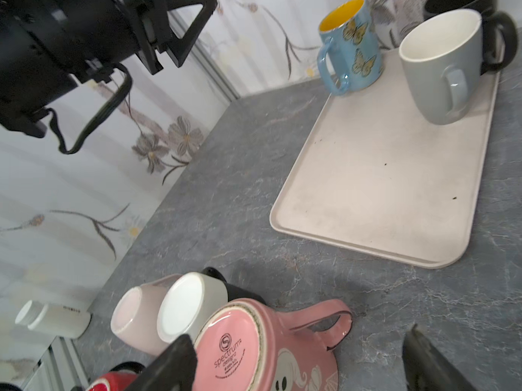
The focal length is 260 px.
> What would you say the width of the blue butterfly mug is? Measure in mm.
around 107 millimeters
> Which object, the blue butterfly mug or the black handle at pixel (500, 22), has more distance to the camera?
the blue butterfly mug
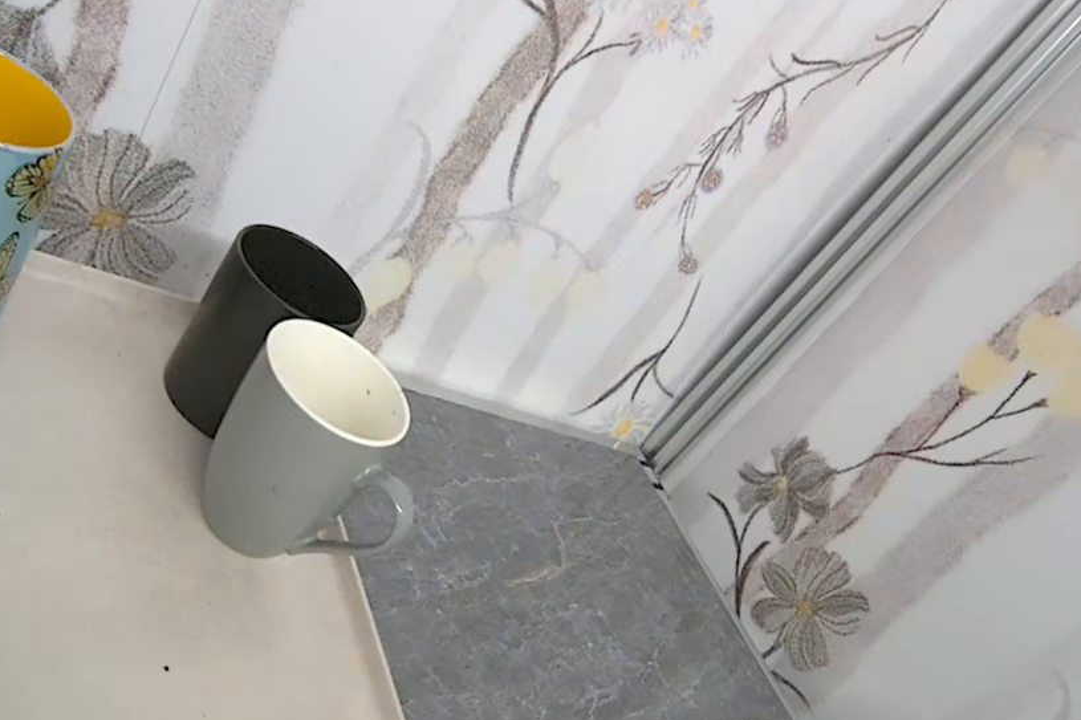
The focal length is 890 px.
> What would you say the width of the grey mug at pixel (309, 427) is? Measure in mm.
around 94 millimeters
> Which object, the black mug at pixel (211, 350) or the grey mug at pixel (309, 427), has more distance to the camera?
the black mug
